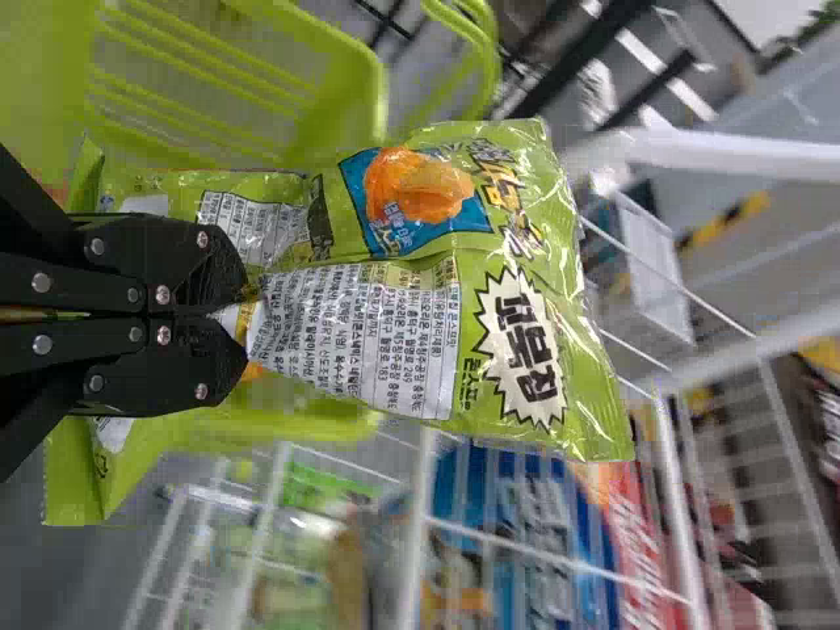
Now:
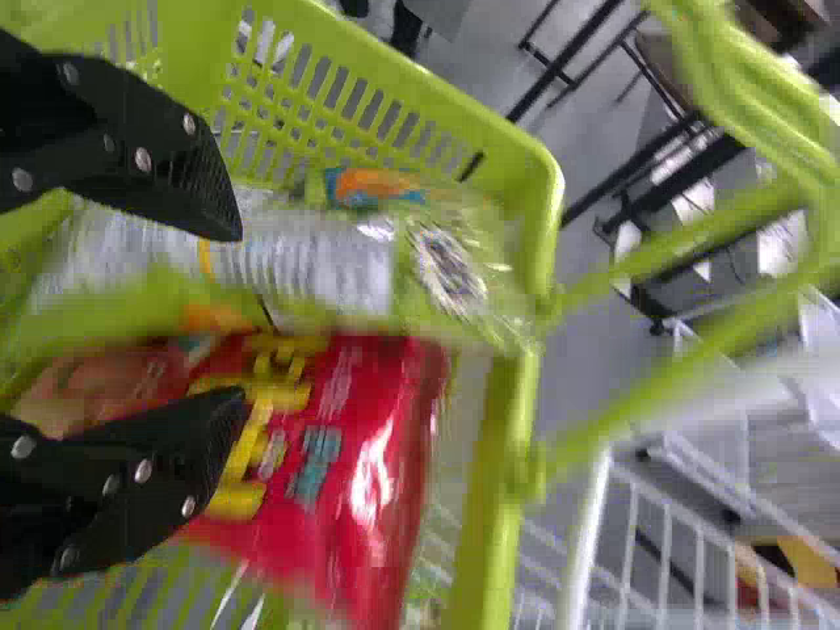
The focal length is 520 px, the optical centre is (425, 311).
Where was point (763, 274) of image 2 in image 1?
[597, 198]
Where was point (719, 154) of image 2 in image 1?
[545, 92]
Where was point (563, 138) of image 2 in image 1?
[408, 89]
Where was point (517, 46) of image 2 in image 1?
[351, 1]
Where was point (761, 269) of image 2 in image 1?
[596, 194]
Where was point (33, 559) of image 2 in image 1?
on the gripper
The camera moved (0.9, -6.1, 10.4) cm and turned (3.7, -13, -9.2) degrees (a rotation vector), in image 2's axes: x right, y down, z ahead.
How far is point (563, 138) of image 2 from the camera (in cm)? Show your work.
In image 1: (408, 89)
Lens distortion: small
Without the rotation = (408, 89) rotated by (-3.7, 13, 9.2) degrees = (559, 132)
Disparity in y = 132 - 138 = -6 px, too small to triangulate
Estimated depth ≈ 216.7 cm
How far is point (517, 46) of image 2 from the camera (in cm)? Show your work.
In image 1: (351, 1)
Lens distortion: small
Without the rotation = (351, 1) rotated by (-3.7, 13, 9.2) degrees = (516, 45)
Disparity in x = 516 - 517 = -1 px, too small to triangulate
Estimated depth ≈ 224.7 cm
